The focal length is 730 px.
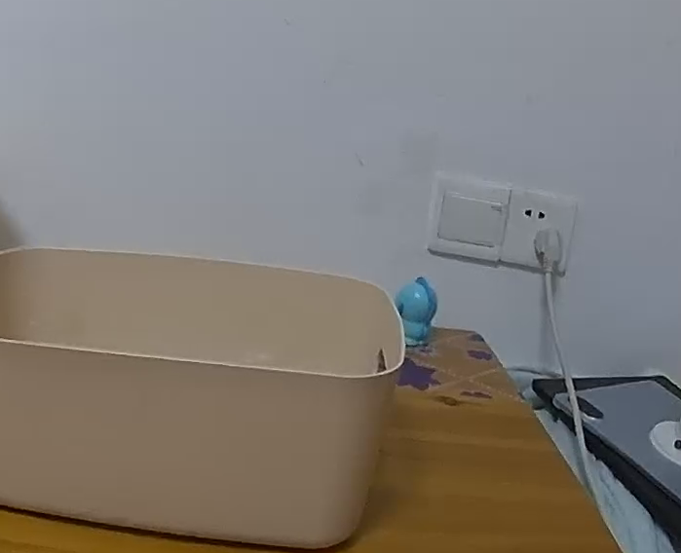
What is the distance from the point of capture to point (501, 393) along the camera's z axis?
0.694 meters

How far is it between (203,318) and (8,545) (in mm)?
240

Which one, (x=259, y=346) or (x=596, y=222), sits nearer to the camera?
(x=259, y=346)

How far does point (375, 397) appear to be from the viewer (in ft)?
1.232

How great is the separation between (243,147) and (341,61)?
146 millimetres

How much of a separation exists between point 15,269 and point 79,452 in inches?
8.71

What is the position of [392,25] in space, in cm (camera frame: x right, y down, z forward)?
(6.2, -28.0, 77.7)

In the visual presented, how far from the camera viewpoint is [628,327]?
0.899 m

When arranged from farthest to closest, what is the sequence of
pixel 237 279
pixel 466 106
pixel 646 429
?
pixel 466 106
pixel 646 429
pixel 237 279

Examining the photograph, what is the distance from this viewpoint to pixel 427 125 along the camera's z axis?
810mm

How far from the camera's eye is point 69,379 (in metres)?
0.353

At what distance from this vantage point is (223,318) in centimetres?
55.7

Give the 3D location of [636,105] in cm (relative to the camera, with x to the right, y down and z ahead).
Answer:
(36.1, -21.9, 82.2)

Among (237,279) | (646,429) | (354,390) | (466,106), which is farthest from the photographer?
(466,106)

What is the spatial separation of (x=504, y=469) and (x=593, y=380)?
0.369 metres

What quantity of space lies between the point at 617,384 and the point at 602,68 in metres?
0.379

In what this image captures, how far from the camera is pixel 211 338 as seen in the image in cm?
55.9

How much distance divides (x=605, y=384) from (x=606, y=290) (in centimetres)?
11.8

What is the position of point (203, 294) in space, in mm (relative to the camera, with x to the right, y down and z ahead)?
(-105, 13, 554)

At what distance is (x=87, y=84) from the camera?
76.2 cm

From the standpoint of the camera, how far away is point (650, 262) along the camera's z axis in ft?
2.875

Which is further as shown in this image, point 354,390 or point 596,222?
point 596,222

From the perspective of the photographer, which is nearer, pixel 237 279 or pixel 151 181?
pixel 237 279
